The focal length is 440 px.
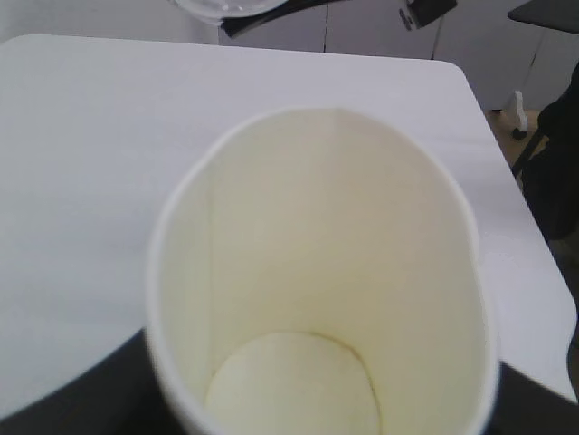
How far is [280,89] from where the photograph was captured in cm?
48.9

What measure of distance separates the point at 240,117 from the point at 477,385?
1.285ft

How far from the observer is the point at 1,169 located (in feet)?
1.19

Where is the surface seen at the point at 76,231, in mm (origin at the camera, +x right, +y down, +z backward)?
(-148, 20, -311)

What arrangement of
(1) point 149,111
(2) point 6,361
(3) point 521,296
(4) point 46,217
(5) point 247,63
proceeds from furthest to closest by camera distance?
(5) point 247,63
(1) point 149,111
(4) point 46,217
(3) point 521,296
(2) point 6,361

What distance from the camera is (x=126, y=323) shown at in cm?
25.5

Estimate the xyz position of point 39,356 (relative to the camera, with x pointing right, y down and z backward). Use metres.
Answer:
(-0.132, 0.081, -0.237)

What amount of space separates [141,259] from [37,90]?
28.6 cm

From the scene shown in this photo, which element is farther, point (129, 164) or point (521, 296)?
point (129, 164)

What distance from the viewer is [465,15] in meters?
1.36

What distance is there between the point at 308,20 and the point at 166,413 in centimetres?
140.9

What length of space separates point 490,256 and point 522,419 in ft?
0.86

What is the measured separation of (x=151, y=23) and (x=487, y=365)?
86.5 cm

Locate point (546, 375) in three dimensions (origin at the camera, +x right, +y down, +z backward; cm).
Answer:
(13.7, 9.2, -23.8)

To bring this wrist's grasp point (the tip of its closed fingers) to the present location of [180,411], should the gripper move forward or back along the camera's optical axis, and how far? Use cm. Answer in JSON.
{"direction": "back", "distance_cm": 3.1}

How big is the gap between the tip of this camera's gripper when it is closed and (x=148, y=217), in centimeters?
23.0

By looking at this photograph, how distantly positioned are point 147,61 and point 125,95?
0.09 m

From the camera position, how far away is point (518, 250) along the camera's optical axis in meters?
0.31

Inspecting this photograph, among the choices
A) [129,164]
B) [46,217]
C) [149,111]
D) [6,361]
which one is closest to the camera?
[6,361]

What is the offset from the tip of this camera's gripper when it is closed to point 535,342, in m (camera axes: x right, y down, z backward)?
(0.137, 0.047, -0.133)

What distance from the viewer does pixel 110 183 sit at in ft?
1.16

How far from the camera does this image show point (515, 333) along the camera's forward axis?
25.8cm

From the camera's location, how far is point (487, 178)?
1.221 feet

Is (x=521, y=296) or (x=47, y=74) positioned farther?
(x=47, y=74)

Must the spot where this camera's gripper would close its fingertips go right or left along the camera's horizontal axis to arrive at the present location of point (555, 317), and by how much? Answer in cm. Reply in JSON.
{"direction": "right", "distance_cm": 15.6}

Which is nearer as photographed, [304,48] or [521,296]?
[521,296]

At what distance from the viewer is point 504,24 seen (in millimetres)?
1376
